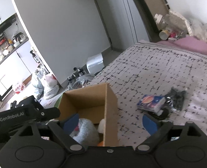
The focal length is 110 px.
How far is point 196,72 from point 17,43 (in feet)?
8.68

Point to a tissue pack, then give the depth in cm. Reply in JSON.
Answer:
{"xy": [151, 103], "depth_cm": 28.8}

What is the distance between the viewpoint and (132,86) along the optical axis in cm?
40.9

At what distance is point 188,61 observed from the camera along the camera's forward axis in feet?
1.22

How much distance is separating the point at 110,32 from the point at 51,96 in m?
1.16

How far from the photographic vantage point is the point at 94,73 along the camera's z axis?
1348 mm

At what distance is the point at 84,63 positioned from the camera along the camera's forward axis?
150.8 cm

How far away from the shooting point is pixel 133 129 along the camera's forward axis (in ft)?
0.95

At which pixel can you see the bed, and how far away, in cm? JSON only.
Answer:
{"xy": [176, 65], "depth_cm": 38.2}

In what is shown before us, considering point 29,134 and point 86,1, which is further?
point 86,1

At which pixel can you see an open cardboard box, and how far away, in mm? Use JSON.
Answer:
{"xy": [91, 99], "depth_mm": 367}

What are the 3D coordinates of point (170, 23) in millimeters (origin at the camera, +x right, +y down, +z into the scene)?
(421, -391, 569)

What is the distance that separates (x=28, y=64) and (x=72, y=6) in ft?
5.22

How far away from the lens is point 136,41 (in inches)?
50.37

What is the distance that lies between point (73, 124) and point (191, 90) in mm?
359

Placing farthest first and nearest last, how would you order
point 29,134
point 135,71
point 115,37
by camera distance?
point 115,37 > point 135,71 > point 29,134

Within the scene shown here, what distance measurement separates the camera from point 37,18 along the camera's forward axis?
0.92 metres

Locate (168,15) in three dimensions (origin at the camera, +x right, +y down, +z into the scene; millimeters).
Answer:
(389, -424, 535)

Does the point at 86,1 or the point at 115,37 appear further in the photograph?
the point at 115,37

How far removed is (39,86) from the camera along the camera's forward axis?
1.39m
